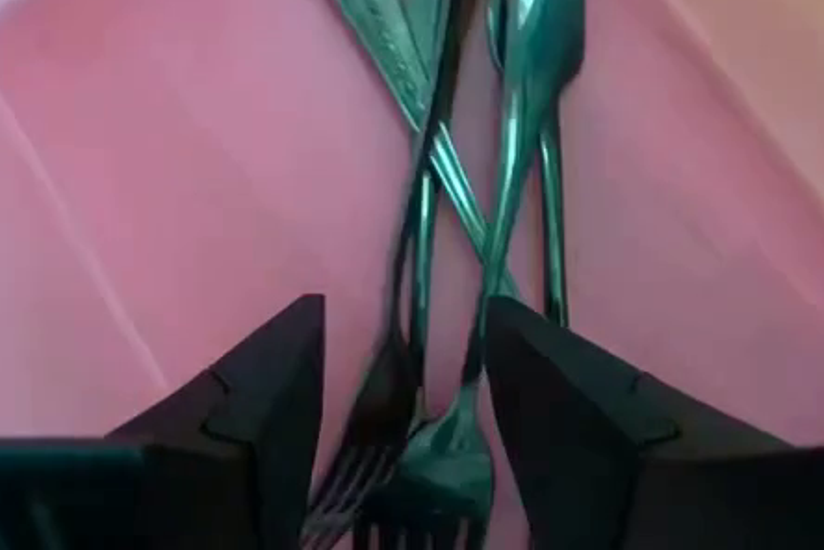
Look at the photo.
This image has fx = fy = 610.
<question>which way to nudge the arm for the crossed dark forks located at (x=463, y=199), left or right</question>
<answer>right</answer>
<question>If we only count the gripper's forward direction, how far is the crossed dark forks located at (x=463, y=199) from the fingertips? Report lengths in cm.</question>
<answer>4.3 centimetres</answer>
